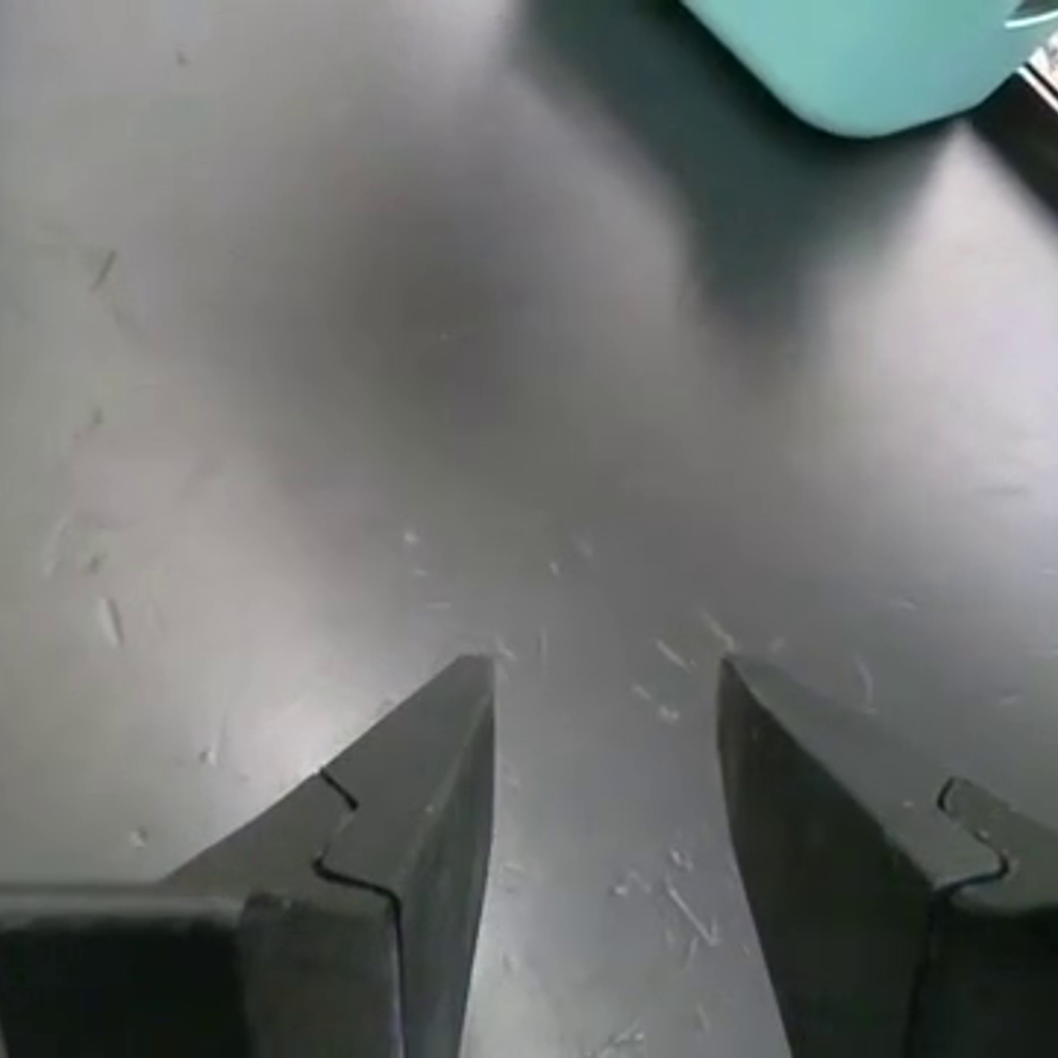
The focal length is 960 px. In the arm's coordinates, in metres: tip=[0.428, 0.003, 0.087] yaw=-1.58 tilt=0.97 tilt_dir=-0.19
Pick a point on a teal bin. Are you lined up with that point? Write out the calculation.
Teal bin: at (871, 63)
Spot straight below the gripper: (458, 882)
Error right in the image ~ 0.126 m
Error up in the image ~ 0.266 m
Image right, in the arm's axes = (cos(yaw), sin(yaw)) = (cos(-1.58), sin(-1.58)) = (-0.009, -1.000)
Image up, in the arm's axes = (-sin(yaw), cos(yaw)) = (1.000, -0.009)
Move = error right * image right + error up * image up = 0.126 * (-0.009, -1.000) + 0.266 * (1.000, -0.009) = (0.265, -0.128) m
New position = tip + move = (0.428, 0.003) + (0.265, -0.128) = (0.693, -0.125) m
Length of the move = sqrt(0.265**2 + (-0.128)**2) = 0.294 m
Lined up (within 0.02 m)? 0.294 >= 0.02, so no
